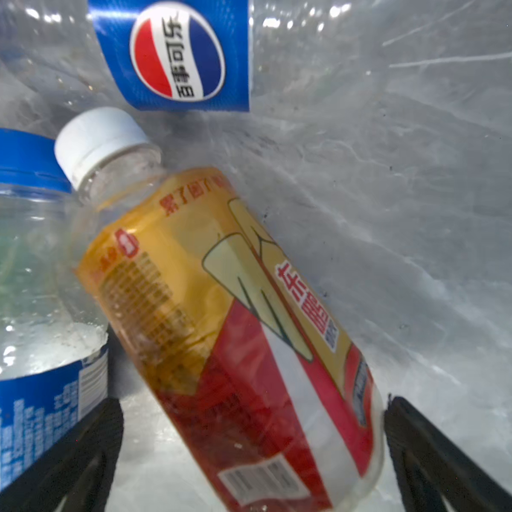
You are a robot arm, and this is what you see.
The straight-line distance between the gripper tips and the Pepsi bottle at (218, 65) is 3.9 in.
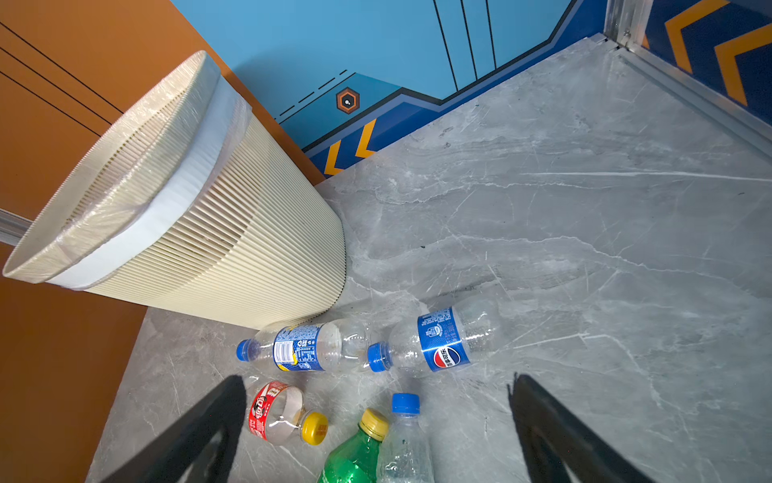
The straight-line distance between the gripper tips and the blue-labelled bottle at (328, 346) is 10.0 in.
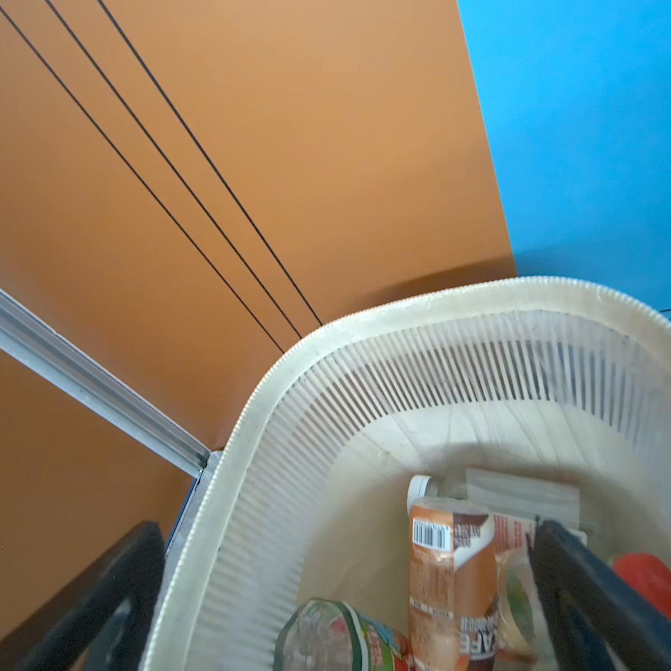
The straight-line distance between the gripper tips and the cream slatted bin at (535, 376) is 8.1 in.
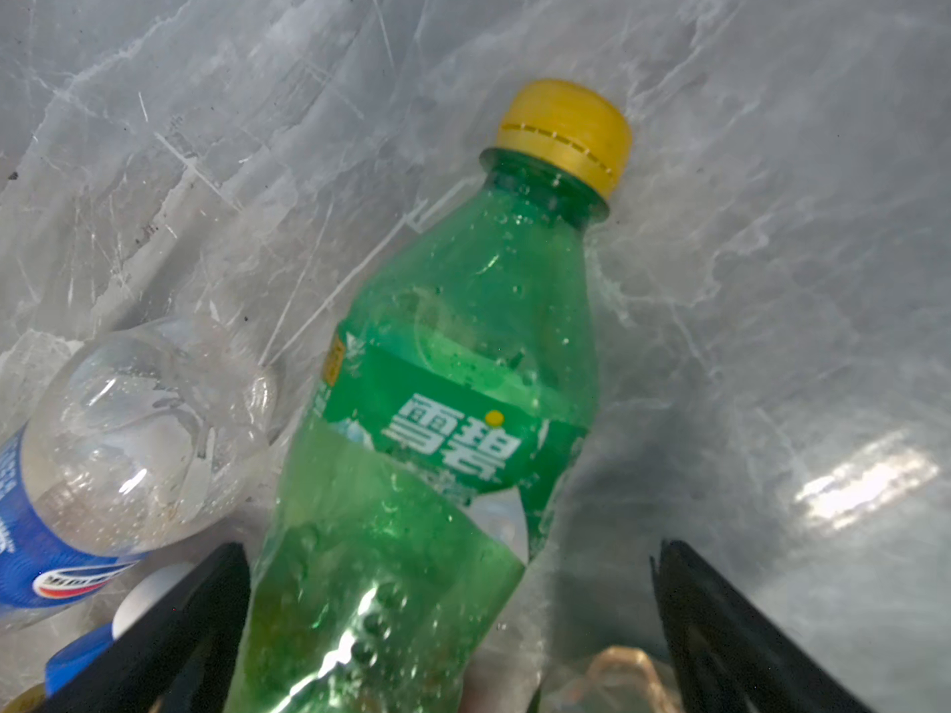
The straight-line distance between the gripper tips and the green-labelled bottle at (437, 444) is 1.2 in.
